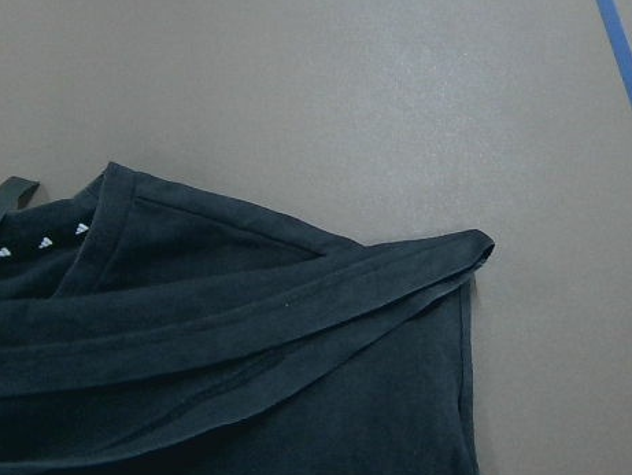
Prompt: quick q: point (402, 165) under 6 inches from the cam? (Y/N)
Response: N

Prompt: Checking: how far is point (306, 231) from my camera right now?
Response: 12.5 inches

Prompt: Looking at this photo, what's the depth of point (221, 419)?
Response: 11.4 inches

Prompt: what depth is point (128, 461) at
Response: 11.1 inches

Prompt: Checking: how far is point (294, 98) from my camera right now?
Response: 13.7 inches

